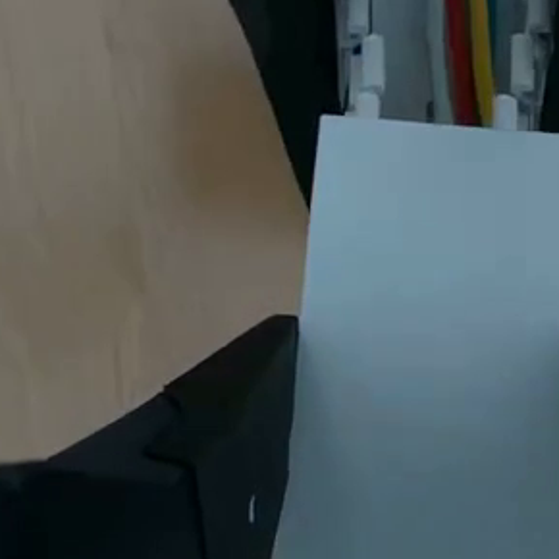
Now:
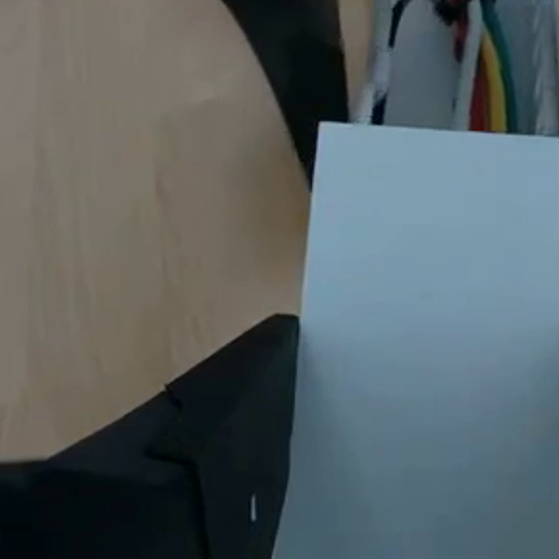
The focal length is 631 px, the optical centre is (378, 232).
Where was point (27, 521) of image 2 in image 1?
on the gripper
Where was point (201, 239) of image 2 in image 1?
[160, 100]
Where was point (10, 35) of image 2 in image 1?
out of view
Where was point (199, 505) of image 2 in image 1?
on the gripper
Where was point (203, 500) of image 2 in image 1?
on the gripper
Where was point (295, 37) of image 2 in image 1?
moved
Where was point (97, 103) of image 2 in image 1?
out of view
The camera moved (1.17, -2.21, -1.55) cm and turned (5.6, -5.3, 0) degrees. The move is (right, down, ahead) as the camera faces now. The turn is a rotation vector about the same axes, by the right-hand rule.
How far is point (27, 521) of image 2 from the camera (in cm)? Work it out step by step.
Same point in image 1: it moves with the camera, so can't triangulate
Depth ≈ 3.8 cm
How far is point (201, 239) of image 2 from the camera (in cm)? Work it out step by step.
Same point in image 1: (160, 100)
Lens distortion: small
Without the rotation = (160, 100) rotated by (-5.6, 5.3, 0) degrees = (226, 166)
Disparity in y = 166 − 239 = -73 px
Pixels from centre = 166 − 232 = -66 px
Depth = (focal length × move down − pixels from centre × move ahead) ÷ disparity = (631 × (-2.21) − (-66) × (-1.55)) ÷ (-73) = (-1394.51 − 102.3) ÷ (-73) = -1496.81 ÷ (-73) = 20.5 cm
